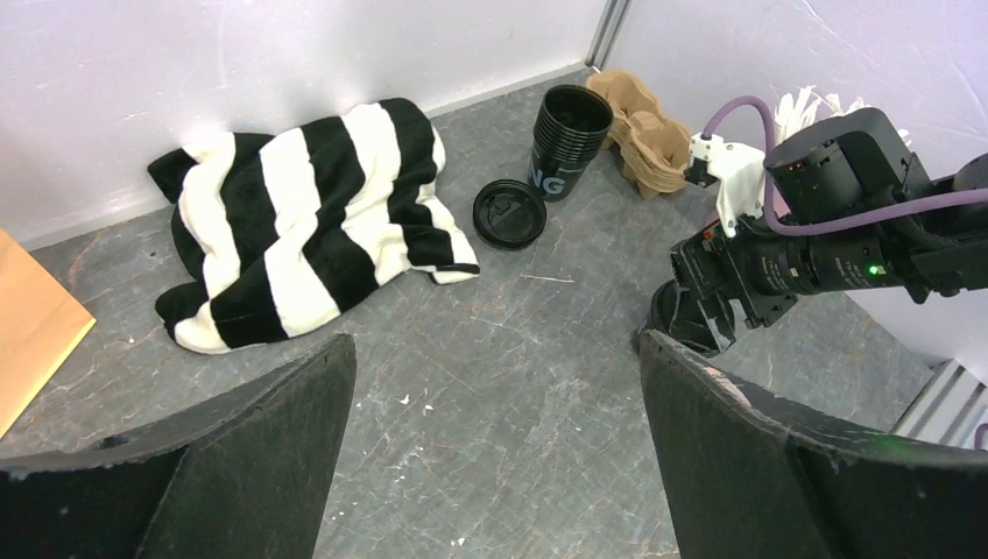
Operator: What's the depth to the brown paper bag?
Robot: Its depth is about 440 mm.
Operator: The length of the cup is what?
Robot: I'd put the cup at 141 mm.
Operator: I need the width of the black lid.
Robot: About 93 mm across.
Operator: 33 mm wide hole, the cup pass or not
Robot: nope
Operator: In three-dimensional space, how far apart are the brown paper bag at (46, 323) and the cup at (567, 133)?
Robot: Close to 542 mm.
